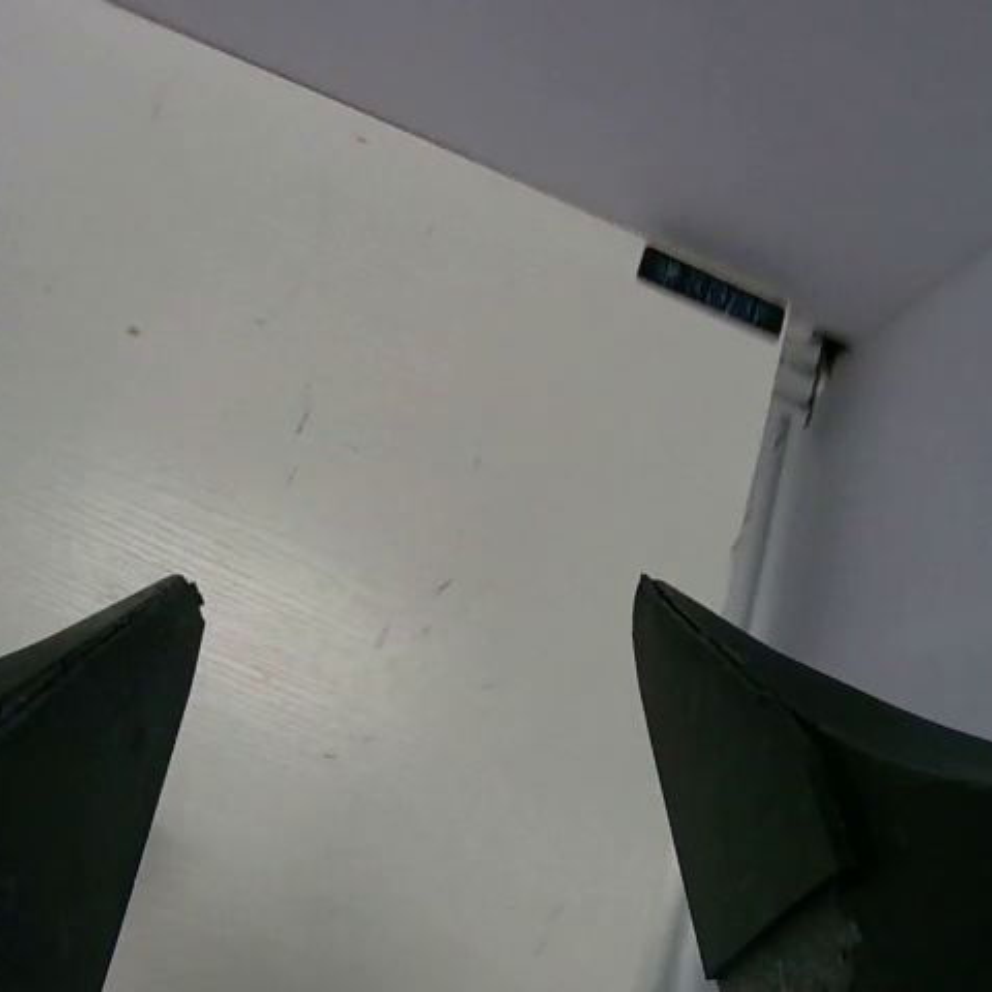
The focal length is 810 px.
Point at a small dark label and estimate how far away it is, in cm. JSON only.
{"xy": [711, 290], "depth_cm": 57.0}
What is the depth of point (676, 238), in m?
0.571
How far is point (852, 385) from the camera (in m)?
0.582
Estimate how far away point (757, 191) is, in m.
0.512
